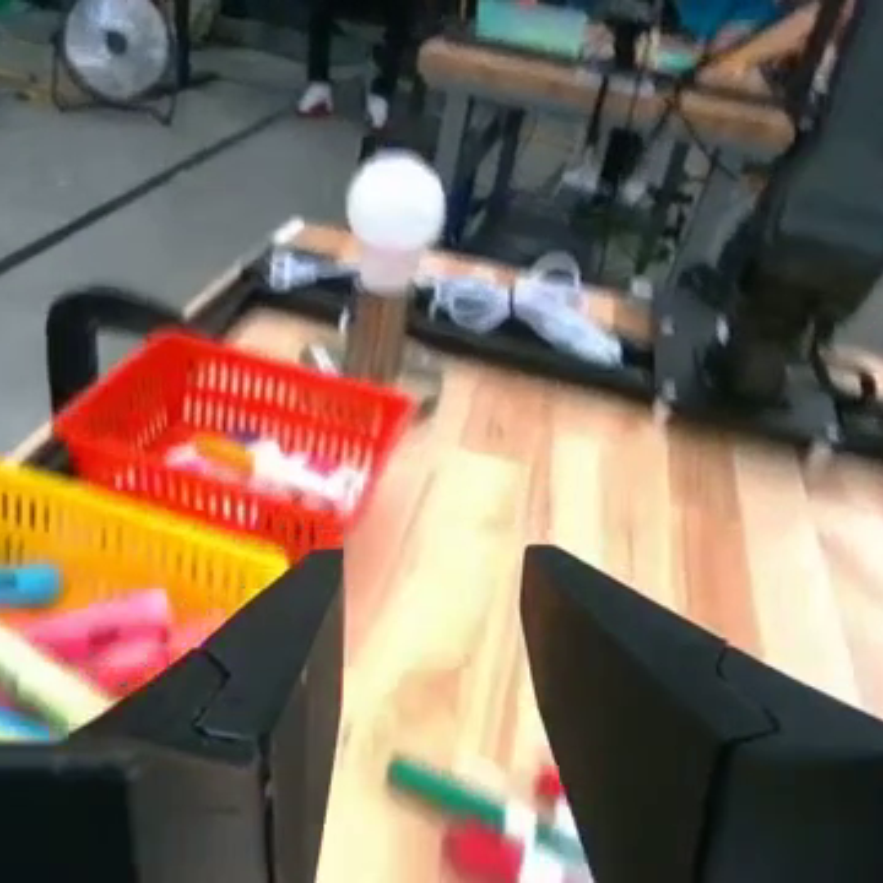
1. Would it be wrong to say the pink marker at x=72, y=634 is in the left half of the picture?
no
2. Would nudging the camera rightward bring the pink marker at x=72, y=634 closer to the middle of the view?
no
